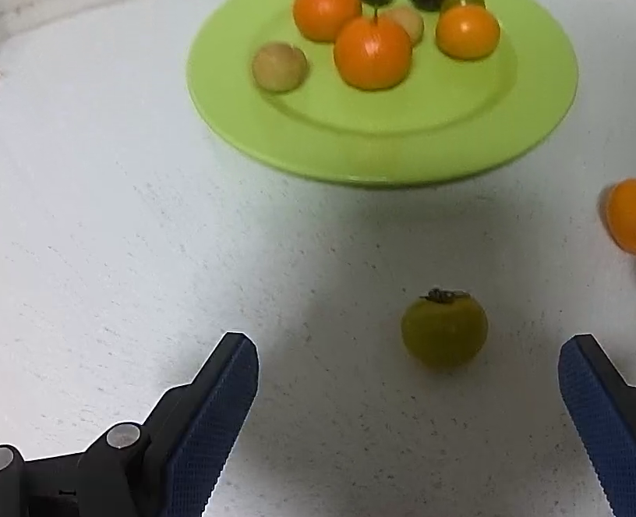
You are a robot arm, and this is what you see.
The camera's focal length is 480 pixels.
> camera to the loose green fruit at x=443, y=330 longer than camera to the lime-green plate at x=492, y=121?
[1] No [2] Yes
1
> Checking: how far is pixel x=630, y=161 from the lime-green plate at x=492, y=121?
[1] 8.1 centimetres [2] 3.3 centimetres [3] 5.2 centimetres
1
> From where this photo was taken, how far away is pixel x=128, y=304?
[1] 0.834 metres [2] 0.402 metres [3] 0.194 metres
3
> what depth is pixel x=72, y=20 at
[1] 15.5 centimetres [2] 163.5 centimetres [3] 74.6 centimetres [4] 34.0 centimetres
4
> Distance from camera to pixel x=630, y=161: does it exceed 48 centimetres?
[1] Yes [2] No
2
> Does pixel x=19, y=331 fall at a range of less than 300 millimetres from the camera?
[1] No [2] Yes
2
